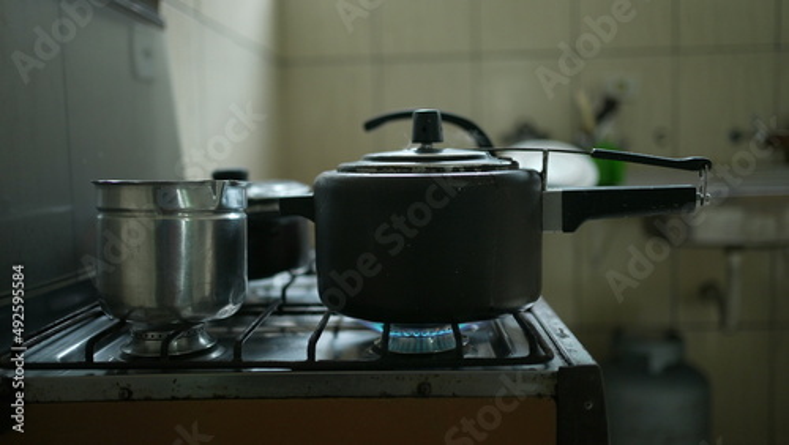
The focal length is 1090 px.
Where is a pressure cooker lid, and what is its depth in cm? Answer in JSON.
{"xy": [428, 153], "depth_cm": 109.4}
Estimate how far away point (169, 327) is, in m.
1.045
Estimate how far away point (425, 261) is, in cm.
101.2
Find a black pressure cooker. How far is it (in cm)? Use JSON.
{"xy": [453, 226], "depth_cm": 101.1}
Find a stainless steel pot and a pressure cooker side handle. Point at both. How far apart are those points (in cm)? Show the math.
Stainless steel pot: pixel (171, 251), depth ≈ 101.5 cm
Pressure cooker side handle: pixel (611, 204), depth ≈ 107.2 cm
Gap in the image plane ≈ 42.6 cm
Depth gap = 107.2 - 101.5 = 5.7 cm
Distance = sqrt(gap in the image plane^2 + depth gap^2) = sqrt(42.6^2 + 5.7^2) = 43.0 cm
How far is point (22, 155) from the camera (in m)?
1.127
